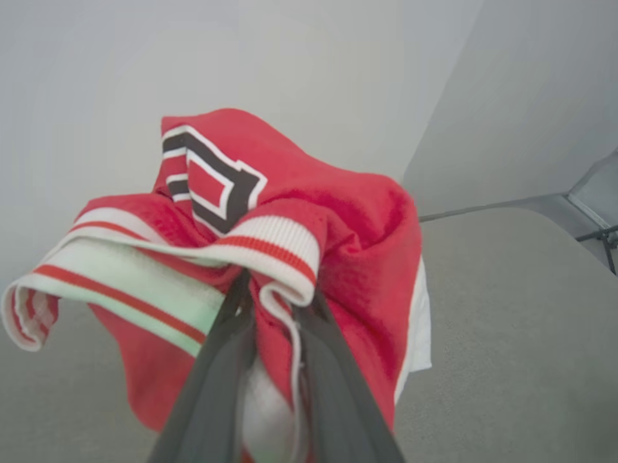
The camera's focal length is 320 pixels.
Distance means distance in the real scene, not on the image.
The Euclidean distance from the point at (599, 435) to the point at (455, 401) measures twenty centimetres.
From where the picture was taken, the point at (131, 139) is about forty-three centimetres away.
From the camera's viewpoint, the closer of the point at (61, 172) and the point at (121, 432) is the point at (121, 432).
